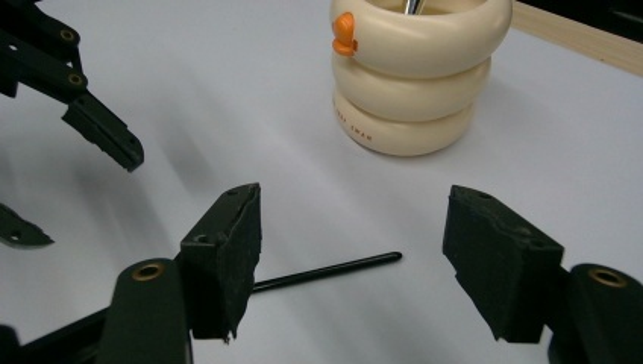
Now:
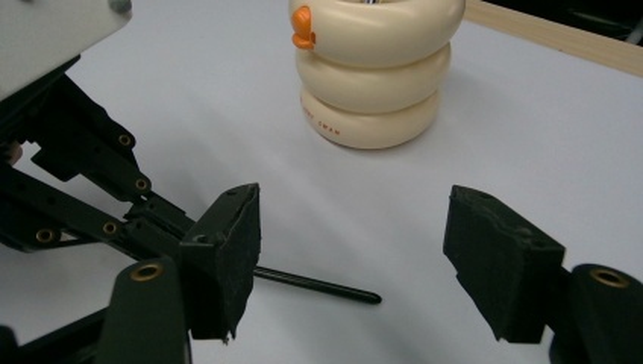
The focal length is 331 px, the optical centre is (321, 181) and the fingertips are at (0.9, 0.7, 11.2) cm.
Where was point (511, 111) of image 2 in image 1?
[547, 124]
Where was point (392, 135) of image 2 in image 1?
[423, 144]
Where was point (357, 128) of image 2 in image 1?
[389, 134]
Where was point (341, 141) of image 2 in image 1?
[372, 146]
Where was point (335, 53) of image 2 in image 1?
[375, 61]
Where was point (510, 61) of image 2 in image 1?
[549, 72]
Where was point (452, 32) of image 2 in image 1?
[495, 47]
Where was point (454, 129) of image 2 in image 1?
[486, 140]
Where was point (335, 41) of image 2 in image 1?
[376, 50]
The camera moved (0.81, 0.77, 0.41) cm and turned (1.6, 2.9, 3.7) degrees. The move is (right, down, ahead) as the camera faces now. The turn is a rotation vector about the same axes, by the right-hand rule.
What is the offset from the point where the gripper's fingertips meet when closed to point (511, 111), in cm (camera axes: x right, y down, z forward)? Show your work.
Match in image 1: (547, 124)
Lens distortion: small
Without the rotation = (547, 124) rotated by (-1.6, -2.9, -3.7) degrees = (519, 122)
Shift in y = 122 − 111 = 11 px
Pixels from centre = 122 − 181 = -59 px
Depth = (focal length × move down − pixels from centre × move ahead) ÷ shift = (331 × 0.77 − (-59) × 0.41) ÷ 11 = (254.87 − (-24.19)) ÷ 11 = 279.06 ÷ 11 = 25.4 cm
Right of the camera ≈ 14.8 cm
Down from the camera ≈ -5.5 cm
From the fingertips = (right, down, depth) − fingertips = (14.8, -5.5, 25.4) − (0.9, 0.7, 11.2) = (13.9, -6.2, 14.2) cm
Is that point where the fingertips would close? no
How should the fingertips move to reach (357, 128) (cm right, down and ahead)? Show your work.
Match in image 1: (389, 134)
Lens distortion: small
Without the rotation = (389, 134) rotated by (-1.6, -2.9, -3.7) degrees = (369, 140)
Shift in x = 369 − 357 = 12 px
Pixels from centre = 369 − 321 = 48 px
Depth = (focal length × move right − pixels from centre × move ahead) ÷ shift = (331 × 0.81 − 48 × 0.41) ÷ 12 = (268.11 − 19.68) ÷ 12 = 248.43 ÷ 12 = 20.7 cm
Right of the camera = (x − centre x) × depth ÷ focal length = (357 − 321) × 20.7 ÷ 331 = 2.3 cm
Down from the camera = (y − centre y) × depth ÷ focal length = (128 − 181) × 20.7 ÷ 331 = -3.3 cm
From the fingertips = (right, down, depth) − fingertips = (2.3, -3.3, 20.7) − (0.9, 0.7, 11.2) = (1.4, -4.0, 9.5) cm
Is that point where the fingertips would close? no
